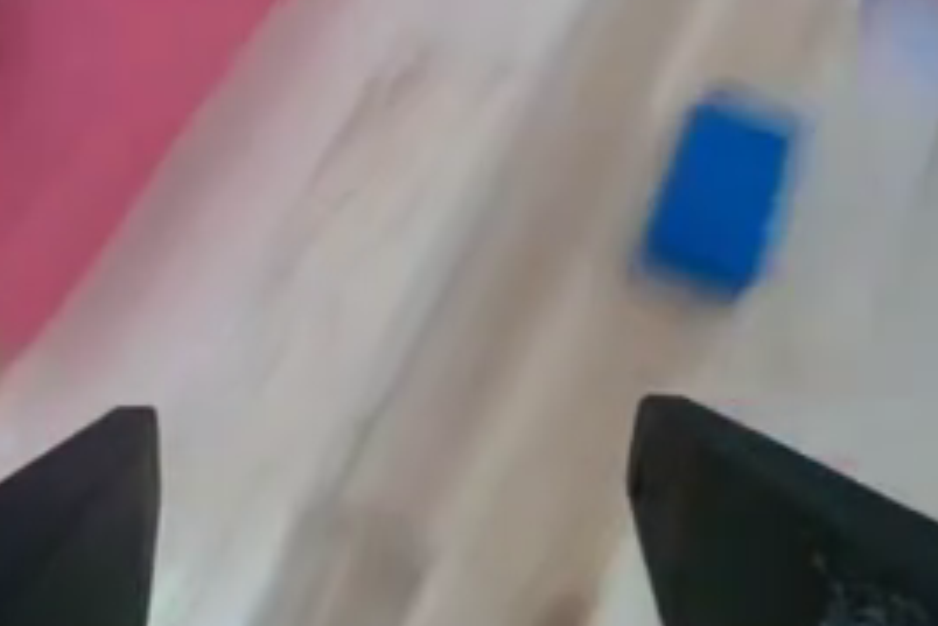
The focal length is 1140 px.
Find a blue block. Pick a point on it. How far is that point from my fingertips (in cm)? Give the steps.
Where the fingertips would meet: at (410, 455), depth ≈ 11.0 cm
Blue block: at (715, 190), depth ≈ 35.4 cm
Ahead = object depth - fingertip depth = 35.4 - 11.0 = 24.4 cm
Right of the fingertips ≈ 11.8 cm
Down from the fingertips ≈ -4.0 cm
Straight-line distance = √(ahead² + right² + down²) = √(24.4² + 11.8² + (-4.0)²) = 27.4 cm
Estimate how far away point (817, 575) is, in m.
0.07
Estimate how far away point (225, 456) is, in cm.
32.5
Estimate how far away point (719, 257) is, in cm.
34.3
